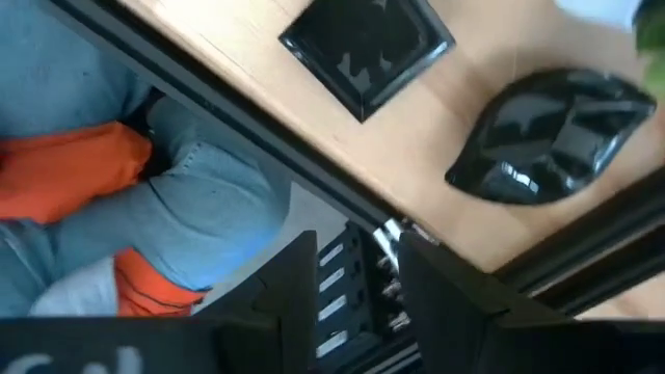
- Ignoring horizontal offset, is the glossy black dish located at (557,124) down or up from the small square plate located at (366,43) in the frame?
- Down.
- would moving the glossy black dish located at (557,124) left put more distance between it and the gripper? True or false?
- False.
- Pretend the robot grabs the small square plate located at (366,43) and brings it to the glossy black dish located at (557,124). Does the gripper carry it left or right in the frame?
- Right.
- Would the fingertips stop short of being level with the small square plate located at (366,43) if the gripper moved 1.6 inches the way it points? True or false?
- True.
